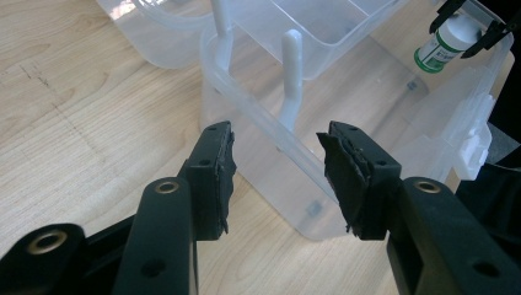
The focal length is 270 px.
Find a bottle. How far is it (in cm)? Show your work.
Position in the image: (458, 33)
Edge pixels: (436, 32), (457, 54)
Span in pixels = sqrt((457 - 436)**2 + (54 - 32)**2) = 30 px
True span ~ 3.4 cm
Distance = focal length * true span / span in pixels = 270 * 3.4 / 30 = 30.6 cm
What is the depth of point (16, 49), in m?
0.25
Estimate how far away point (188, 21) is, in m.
0.32
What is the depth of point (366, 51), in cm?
38.6
